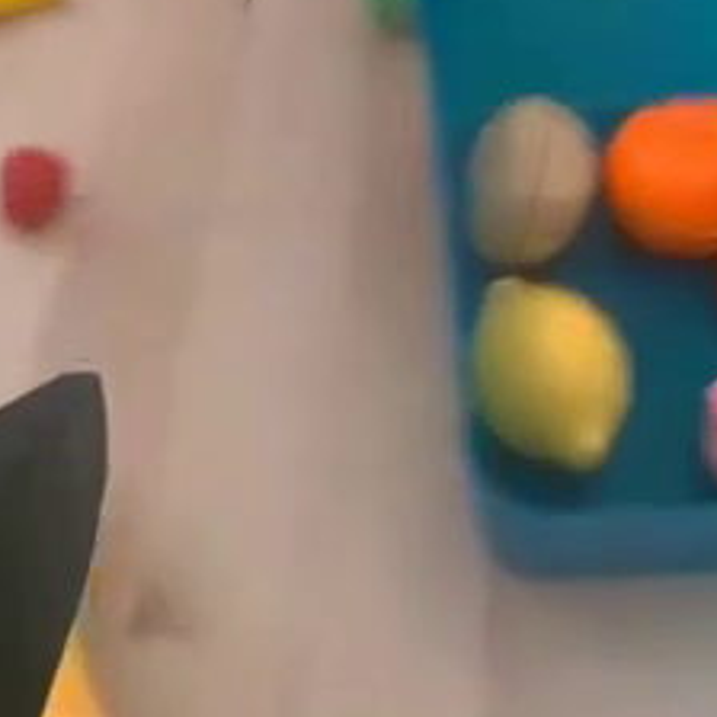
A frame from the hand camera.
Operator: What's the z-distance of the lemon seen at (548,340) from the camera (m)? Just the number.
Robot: 0.277
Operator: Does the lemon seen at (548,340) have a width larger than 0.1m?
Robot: no
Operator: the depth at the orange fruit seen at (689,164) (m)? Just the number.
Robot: 0.312
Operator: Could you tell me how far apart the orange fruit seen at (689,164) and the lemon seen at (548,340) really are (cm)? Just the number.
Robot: 7.8
